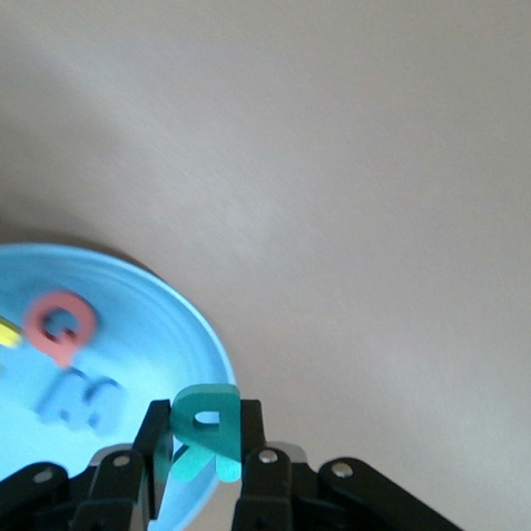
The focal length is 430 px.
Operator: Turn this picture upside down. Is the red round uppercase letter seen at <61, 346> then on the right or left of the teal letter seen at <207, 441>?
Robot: Right.
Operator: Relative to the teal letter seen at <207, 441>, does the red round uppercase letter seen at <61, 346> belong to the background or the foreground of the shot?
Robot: The background.
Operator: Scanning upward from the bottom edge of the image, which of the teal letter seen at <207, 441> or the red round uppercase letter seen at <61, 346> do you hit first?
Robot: The teal letter.
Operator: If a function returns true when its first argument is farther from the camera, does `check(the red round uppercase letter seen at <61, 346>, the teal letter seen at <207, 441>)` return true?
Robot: Yes.
